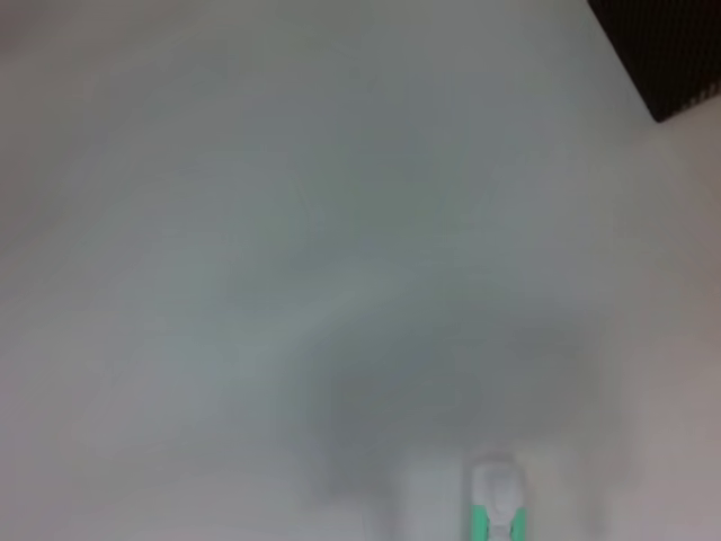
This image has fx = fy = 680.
How far does the spot at <251, 292> lie from the point of view of this shot?
(A) 21.4 cm
(B) 42.9 cm
A
How far does the spot at <651, 510> lie from the point of view of this shot?
(A) 41.0 cm
(B) 21.0 cm
(C) 80.3 cm
B
How far does the spot at <81, 125> lie from the point of view of this shot?
(A) 41.5 cm
(B) 21.8 cm
(C) 6.0 cm
(D) 11.5 cm
B
How far does the spot at <124, 316> lie from the point of view of this shot?
(A) 21.2 cm
(B) 5.9 cm
(C) 9.0 cm
(D) 13.8 cm
A
How far does the spot at <649, 508> lie from the point of view of this shot?
(A) 39.6 cm
(B) 21.0 cm
B
How far does the spot at <597, 56> lie from the point of view of this shot?
(A) 53.6 cm
(B) 22.5 cm
(C) 34.7 cm
(D) 14.6 cm
B
Work out how far the spot at <522, 210> is from the camera's viewpoint.
(A) 41.0 cm
(B) 21.9 cm
(C) 76.8 cm
B
Next, the distance between the spot at <651, 510> and the spot at <522, 210>.
(A) 20.1 cm
(B) 10.0 cm
B
